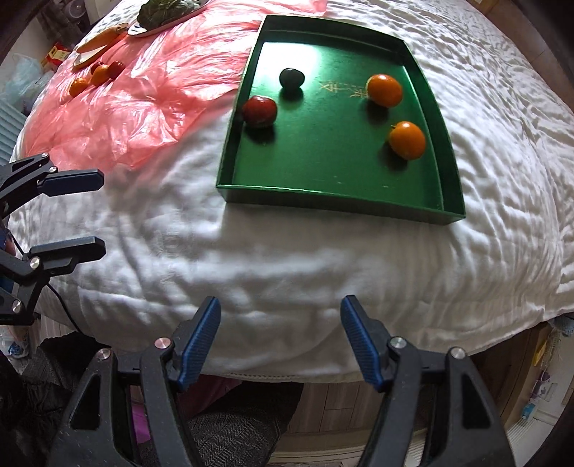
1. What depth would a depth sensor at the camera report for pixel (393, 310)?
0.183 m
2. Find the distance between pixel (455, 143) and the camera.
0.184 m
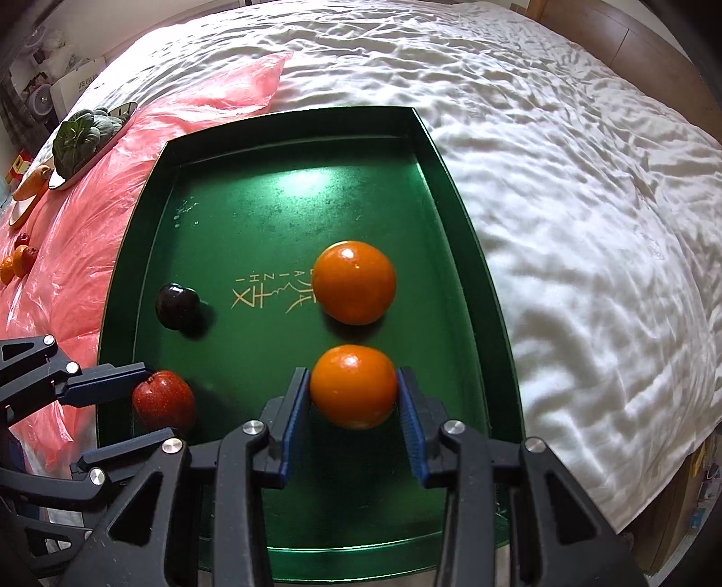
3. What depth would a depth sensor at the camera report for pixel (473, 454)?
0.064 m
4. Find the distance between pixel (222, 194) and the camera.
0.186 m
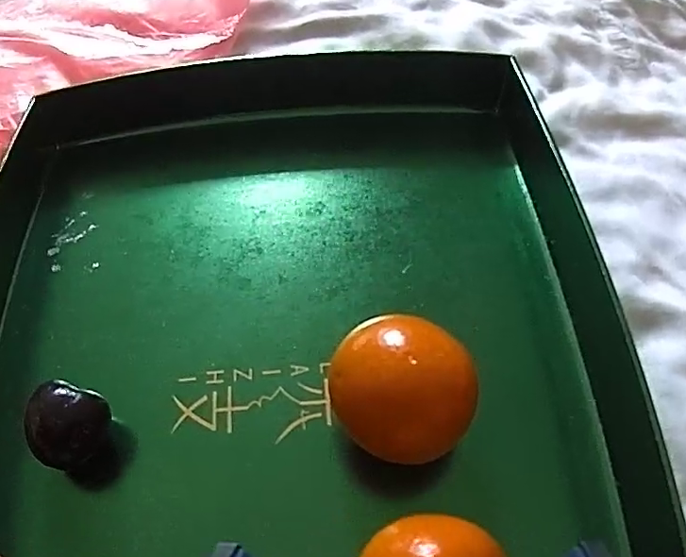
5. What depth would a depth sensor at the camera report for pixel (630, 129)?
0.255 m
6. Find the distance between pixel (168, 465) and the camera.
0.165 m
